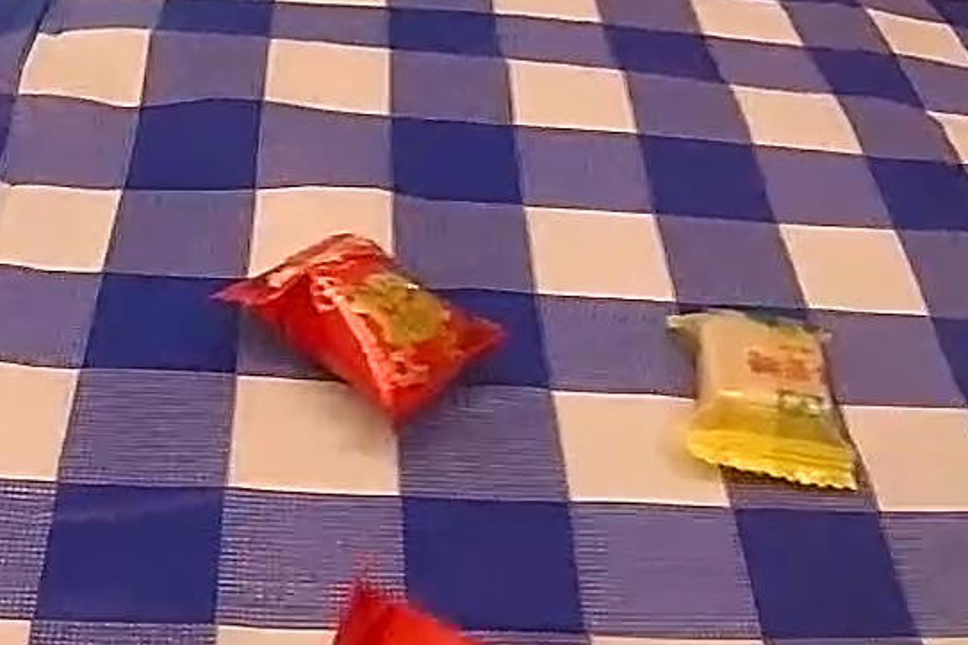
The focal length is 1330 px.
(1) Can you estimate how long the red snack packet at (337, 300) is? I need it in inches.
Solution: 1.4 in
